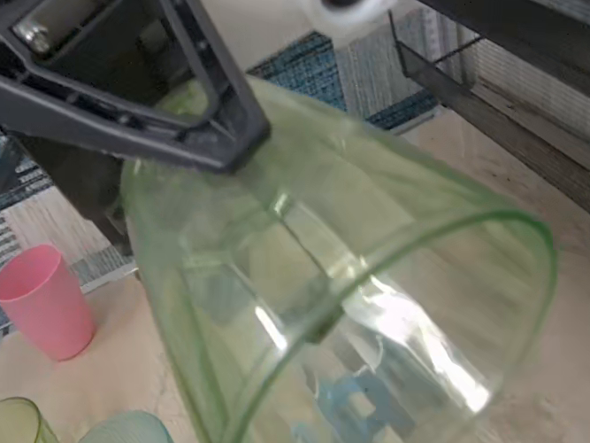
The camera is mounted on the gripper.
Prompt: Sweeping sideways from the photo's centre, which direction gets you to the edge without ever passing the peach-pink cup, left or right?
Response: right

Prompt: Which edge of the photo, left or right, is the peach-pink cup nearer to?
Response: left

